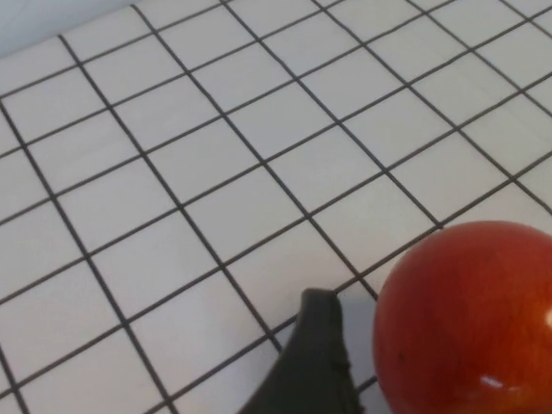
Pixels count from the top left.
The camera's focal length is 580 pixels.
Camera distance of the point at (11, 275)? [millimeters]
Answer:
249 mm
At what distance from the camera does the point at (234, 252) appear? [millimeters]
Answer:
254 mm
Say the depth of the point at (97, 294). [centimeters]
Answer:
24.3 cm
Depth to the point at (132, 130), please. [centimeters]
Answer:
29.2 cm
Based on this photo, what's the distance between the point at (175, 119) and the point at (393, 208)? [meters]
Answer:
0.118 m
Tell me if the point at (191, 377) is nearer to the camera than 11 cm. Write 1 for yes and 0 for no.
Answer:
0
